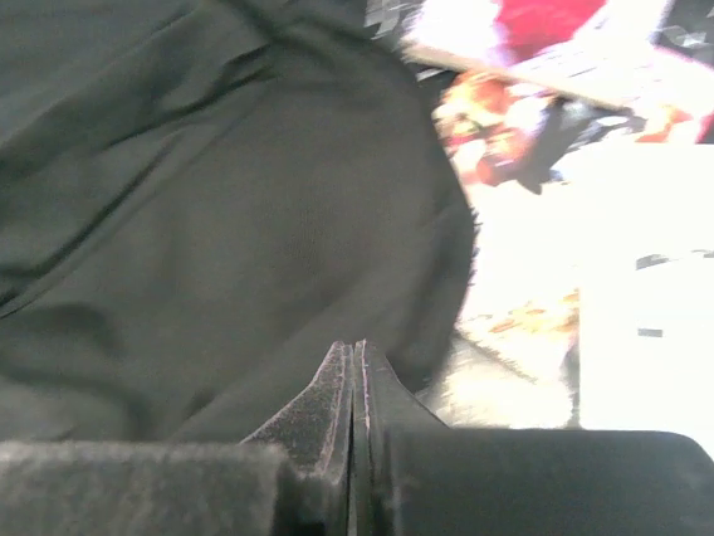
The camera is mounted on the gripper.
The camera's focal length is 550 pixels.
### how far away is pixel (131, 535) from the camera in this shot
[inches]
1.2in

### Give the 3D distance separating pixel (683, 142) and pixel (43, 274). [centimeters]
35.6cm

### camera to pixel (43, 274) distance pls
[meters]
0.300m

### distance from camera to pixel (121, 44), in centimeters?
31.6cm

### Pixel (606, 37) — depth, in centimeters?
31.7cm

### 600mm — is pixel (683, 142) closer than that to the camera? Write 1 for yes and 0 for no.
1

